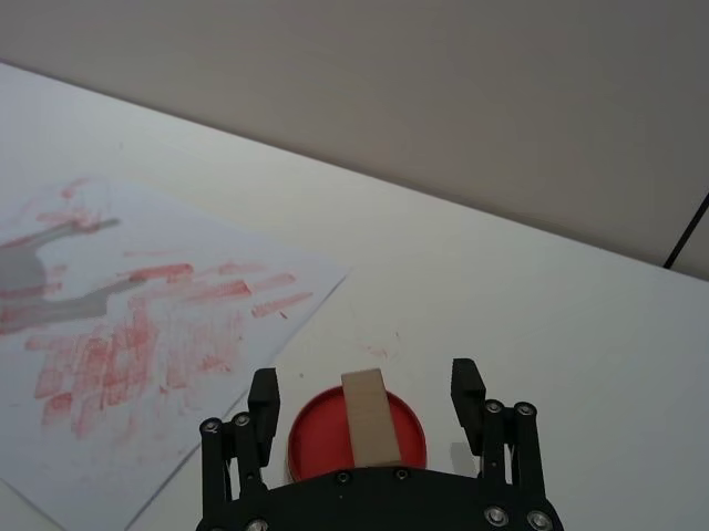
Q1. If I'm looking through this camera, how far away is the point at (663, 225)? I need it in centimeters. Digits only.
A1. 31.4

Q2. For this photo, is the point at (480, 303) or the point at (600, 438) closer to the camera?
A2. point at (600, 438)

Q3. Estimate the true distance between the point at (663, 225) and the point at (600, 438). I need it in centimeters. Digits only.
A3. 18.6

